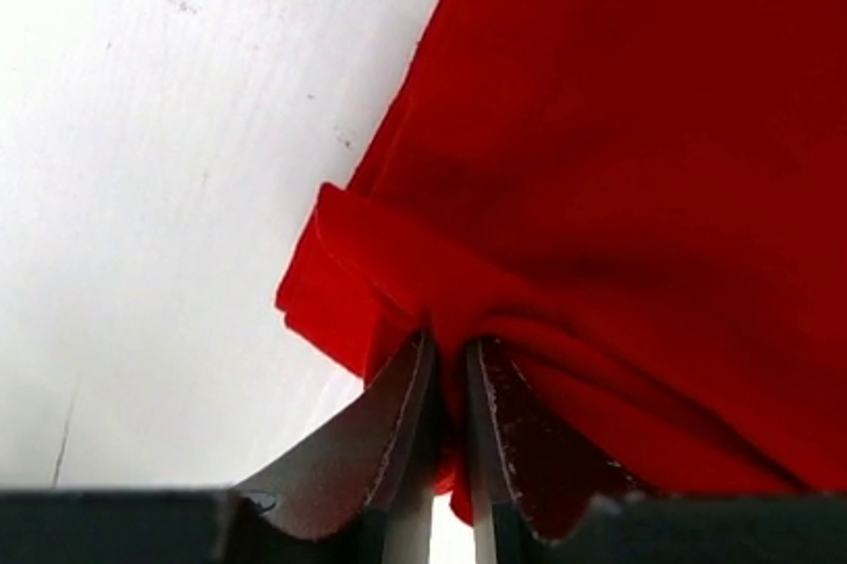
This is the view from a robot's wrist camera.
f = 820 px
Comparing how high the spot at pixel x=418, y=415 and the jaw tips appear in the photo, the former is lower.
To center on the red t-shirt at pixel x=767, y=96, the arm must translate right.
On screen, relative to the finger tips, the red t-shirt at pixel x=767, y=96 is higher.
